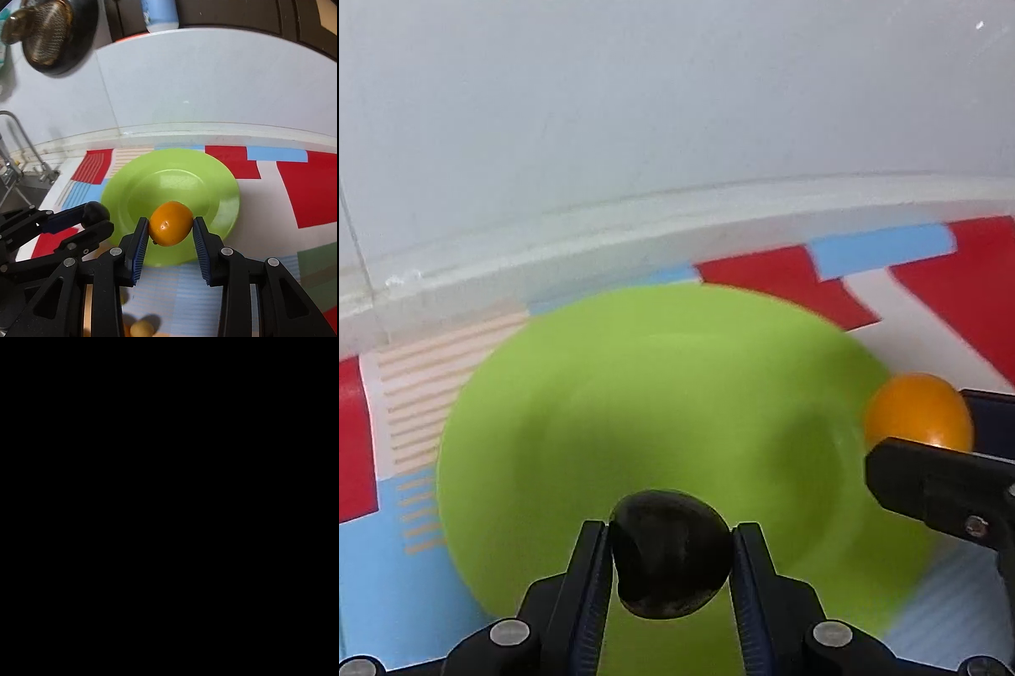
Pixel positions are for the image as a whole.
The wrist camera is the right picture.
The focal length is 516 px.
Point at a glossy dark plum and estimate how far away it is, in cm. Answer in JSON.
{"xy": [670, 555], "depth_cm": 10.1}
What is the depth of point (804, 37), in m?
0.243
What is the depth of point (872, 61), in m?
0.268
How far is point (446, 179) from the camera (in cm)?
22.7
